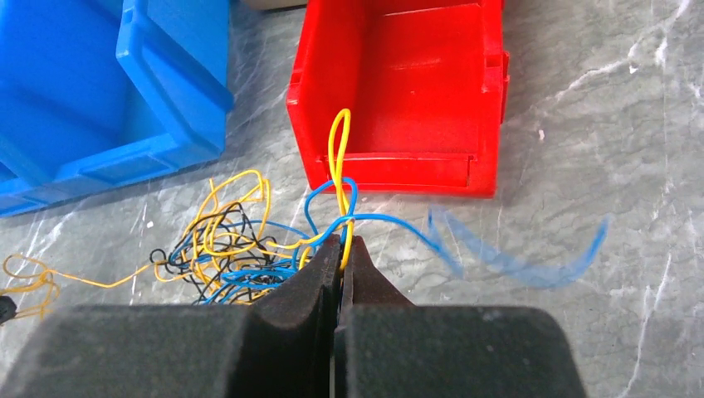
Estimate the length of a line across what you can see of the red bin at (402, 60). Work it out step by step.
Real size ≈ 12.1 cm
Opposite edges: (287, 98), (505, 98)
Size in the image = 505 − 287 = 218 px
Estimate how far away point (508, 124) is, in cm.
25.1
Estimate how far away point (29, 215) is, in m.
0.379
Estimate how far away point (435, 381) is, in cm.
2.9
